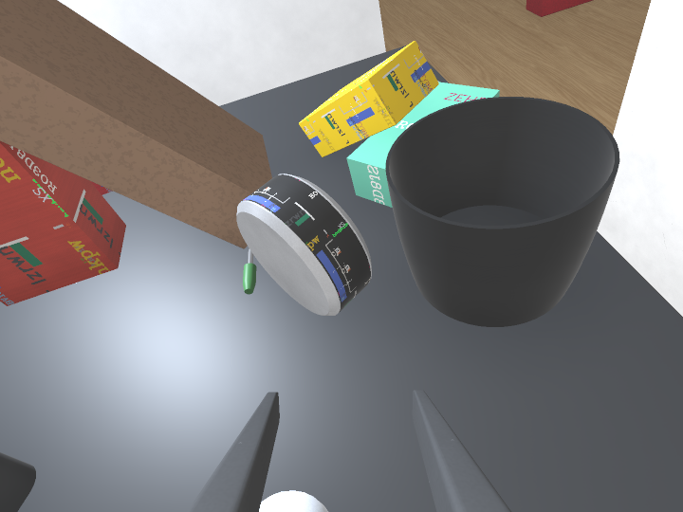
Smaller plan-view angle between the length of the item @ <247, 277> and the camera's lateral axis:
83°
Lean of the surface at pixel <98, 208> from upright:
0°
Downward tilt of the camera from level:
46°
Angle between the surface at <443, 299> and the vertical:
7°
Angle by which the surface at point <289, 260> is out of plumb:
0°
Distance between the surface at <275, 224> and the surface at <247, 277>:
9.4 cm
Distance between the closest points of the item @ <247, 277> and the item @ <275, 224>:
1.7 cm
